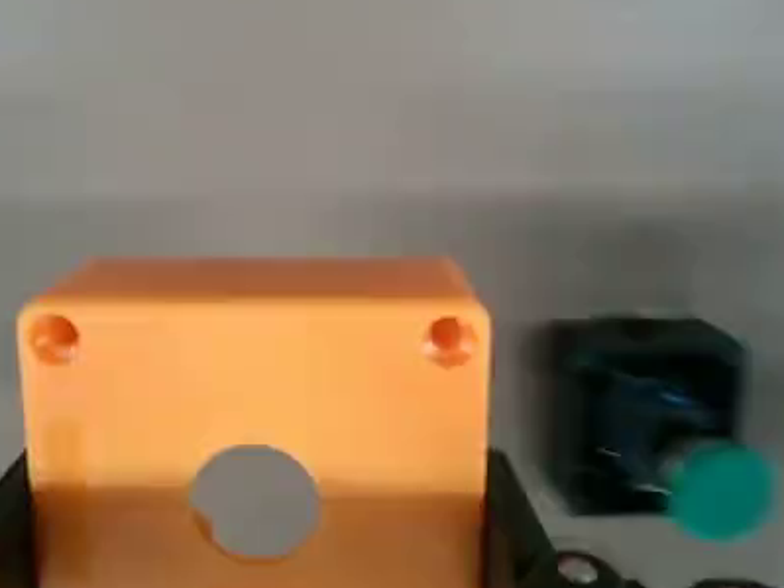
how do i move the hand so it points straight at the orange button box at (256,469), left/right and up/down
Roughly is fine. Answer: The move is 2cm left and 8cm down.
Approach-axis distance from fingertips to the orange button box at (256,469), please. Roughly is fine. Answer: Something like 18cm.
